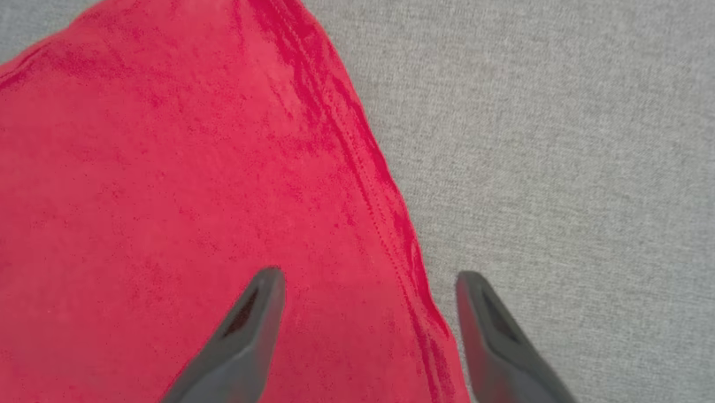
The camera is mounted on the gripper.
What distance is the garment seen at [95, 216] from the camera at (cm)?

It's 20.0 centimetres away.

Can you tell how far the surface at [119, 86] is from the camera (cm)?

I'd estimate 20.9 centimetres.

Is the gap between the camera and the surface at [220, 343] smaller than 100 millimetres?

Yep.

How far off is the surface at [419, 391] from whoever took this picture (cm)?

Maybe 18.0 centimetres.

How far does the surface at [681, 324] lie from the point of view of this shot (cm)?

About 18.6 centimetres from the camera.

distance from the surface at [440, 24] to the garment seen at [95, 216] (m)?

Straight line: 0.184 metres.

